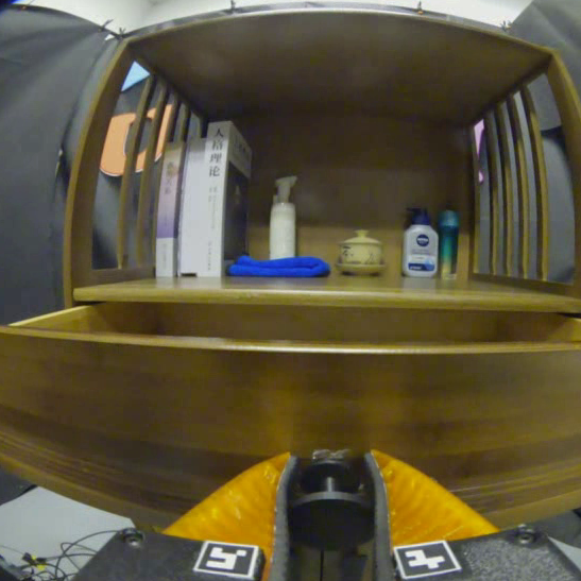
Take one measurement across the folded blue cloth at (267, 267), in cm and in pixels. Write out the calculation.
True span ≈ 14.6 cm
Edges: (227, 267), (329, 267)
Span in pixels = 329 - 227 = 102 px
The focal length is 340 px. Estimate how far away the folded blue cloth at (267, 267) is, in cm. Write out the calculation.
Depth = focal length * true span / span in pixels = 340 * 14.6 / 102 = 48.7 cm
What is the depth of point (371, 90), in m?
0.453
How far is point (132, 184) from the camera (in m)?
0.351
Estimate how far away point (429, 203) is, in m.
0.602
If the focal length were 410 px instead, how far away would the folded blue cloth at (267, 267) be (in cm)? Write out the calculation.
Depth = focal length * true span / span in pixels = 410 * 14.6 / 102 = 58.7 cm
